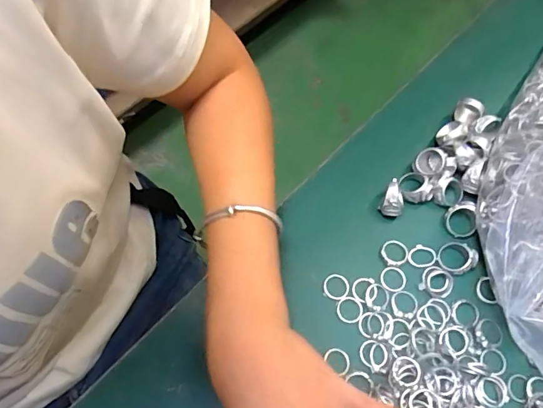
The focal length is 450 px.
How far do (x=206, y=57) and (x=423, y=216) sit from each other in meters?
0.22

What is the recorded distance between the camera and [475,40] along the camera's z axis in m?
0.45

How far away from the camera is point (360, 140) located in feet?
1.34

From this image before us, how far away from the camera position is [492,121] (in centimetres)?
39.5

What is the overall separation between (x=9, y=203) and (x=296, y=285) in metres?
0.22

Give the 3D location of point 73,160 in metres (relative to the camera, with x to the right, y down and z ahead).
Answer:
(-0.109, -0.024, 0.249)

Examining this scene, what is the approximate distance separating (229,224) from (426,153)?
0.19 meters

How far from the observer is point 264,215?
1.037 ft

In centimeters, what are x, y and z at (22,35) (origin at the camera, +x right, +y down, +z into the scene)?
(-11.0, -7.4, 19.8)

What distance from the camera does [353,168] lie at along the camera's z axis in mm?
398

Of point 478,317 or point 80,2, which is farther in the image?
point 478,317

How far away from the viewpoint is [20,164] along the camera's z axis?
21.7cm

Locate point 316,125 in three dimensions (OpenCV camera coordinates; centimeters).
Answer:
(13.8, -23.9, 137.2)

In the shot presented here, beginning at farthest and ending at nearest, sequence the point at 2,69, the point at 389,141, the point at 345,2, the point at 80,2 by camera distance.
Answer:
the point at 345,2 → the point at 389,141 → the point at 80,2 → the point at 2,69

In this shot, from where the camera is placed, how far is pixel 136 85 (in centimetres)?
29.2

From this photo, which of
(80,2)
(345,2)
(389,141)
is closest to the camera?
(80,2)

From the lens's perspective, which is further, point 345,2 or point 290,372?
point 345,2

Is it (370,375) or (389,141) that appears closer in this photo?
(370,375)

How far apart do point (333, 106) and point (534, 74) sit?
0.96 m

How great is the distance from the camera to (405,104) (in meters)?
0.42

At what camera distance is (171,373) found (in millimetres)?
333

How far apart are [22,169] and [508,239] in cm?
32.8

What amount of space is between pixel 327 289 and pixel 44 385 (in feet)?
0.86
